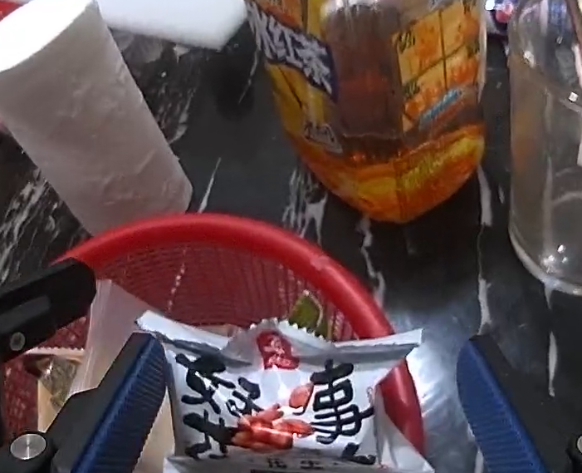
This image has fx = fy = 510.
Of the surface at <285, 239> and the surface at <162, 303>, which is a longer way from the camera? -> The surface at <162, 303>.
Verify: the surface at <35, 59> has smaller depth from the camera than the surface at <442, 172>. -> Yep.
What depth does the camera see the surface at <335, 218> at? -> 25.7 centimetres.
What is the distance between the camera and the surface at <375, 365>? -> 12.0 centimetres.
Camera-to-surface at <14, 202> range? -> 33.4 centimetres.
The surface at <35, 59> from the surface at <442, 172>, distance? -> 18.0 centimetres.
